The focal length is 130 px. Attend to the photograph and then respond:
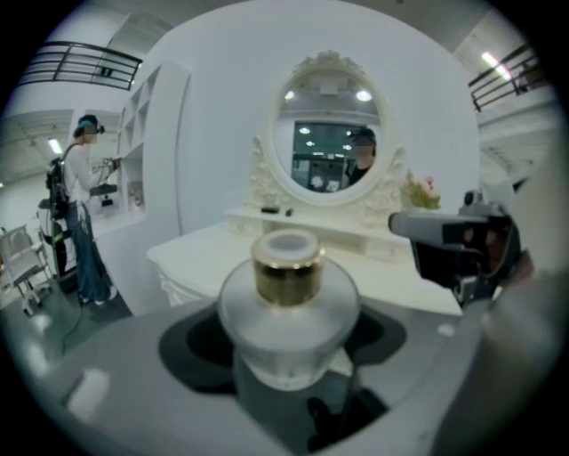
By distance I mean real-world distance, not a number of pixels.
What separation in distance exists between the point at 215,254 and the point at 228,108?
0.768 metres

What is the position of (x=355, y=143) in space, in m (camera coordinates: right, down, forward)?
(0.281, -0.340, 0.452)

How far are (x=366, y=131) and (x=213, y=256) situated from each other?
2.354 feet

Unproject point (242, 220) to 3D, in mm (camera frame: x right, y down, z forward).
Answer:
(-168, -30, 509)

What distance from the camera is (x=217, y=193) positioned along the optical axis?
28.15 inches

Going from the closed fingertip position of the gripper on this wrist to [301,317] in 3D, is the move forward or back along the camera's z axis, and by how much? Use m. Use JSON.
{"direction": "back", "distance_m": 0.048}

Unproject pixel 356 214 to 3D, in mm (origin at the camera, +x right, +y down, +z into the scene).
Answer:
(277, -55, 488)

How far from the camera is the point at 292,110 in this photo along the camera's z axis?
0.475 metres

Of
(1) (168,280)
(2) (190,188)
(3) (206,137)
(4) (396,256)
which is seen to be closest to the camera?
(1) (168,280)

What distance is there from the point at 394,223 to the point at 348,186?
1.385ft

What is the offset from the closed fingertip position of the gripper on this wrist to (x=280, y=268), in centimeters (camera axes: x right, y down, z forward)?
(-1.0, -3.5, -5.0)

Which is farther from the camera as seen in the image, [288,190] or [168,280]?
[288,190]

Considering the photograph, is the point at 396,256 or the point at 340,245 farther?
the point at 340,245

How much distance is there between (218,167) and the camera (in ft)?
2.197

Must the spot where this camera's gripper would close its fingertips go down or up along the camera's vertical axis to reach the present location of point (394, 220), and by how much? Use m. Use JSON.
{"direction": "up", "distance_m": 0.062}

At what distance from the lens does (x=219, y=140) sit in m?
0.624

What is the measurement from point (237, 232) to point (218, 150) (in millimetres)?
494

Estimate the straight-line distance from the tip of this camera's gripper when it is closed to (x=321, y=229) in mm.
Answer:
450

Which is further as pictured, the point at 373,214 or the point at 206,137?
the point at 206,137

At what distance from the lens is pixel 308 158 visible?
1.733 feet

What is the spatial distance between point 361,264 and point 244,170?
25.45 inches

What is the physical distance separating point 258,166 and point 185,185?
62.5cm

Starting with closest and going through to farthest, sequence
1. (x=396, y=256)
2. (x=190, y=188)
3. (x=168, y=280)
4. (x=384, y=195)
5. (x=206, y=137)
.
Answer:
(x=168, y=280), (x=396, y=256), (x=384, y=195), (x=206, y=137), (x=190, y=188)

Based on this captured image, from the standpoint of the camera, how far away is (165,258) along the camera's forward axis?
31.8cm

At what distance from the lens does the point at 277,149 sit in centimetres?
54.5

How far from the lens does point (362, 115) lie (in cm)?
40.4

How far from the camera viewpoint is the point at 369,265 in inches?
14.50
